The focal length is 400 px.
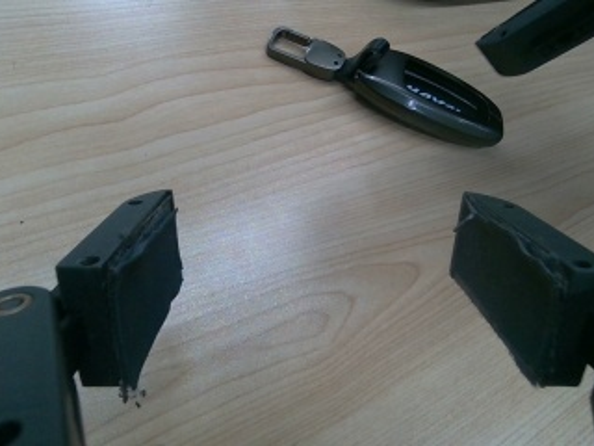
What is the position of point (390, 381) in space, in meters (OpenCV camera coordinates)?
(0.035, 0.059, 0.151)

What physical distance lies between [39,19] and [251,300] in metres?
0.165

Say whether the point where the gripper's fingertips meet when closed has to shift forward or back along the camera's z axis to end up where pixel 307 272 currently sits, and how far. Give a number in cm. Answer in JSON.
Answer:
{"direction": "forward", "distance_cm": 5.5}

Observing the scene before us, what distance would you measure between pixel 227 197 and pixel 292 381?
77 millimetres

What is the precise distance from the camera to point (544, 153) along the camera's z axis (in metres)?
0.242

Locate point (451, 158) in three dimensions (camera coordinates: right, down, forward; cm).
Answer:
(8.3, -3.4, 21.7)

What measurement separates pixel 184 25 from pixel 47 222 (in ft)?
0.417

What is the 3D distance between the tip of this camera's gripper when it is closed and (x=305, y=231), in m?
0.064

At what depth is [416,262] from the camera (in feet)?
0.588

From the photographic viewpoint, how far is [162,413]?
0.126 meters

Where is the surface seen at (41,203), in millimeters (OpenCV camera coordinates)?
(-94, -7, 146)

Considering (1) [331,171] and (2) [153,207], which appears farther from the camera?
(1) [331,171]

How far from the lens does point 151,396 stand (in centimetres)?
12.7

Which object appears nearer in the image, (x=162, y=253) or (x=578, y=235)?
(x=162, y=253)

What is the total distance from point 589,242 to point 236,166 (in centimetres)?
19.0

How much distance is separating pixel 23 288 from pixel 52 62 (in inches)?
5.74

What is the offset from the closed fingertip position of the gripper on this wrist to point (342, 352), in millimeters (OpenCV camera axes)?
(14, 53, 43)

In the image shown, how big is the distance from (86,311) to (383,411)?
0.373 feet

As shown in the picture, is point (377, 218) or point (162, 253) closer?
point (162, 253)

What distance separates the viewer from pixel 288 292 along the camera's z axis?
0.156 m

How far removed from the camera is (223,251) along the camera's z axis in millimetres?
157

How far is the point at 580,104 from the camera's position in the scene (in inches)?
10.98

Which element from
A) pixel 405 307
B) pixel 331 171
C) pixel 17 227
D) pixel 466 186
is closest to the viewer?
pixel 17 227

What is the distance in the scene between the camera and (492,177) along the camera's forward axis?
21.9cm

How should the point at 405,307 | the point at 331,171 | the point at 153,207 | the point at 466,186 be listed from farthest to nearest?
the point at 466,186 → the point at 331,171 → the point at 405,307 → the point at 153,207

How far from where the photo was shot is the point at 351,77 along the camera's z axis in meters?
0.212

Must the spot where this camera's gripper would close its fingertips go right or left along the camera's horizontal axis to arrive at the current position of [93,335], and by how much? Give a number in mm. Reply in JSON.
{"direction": "left", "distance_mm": 40}
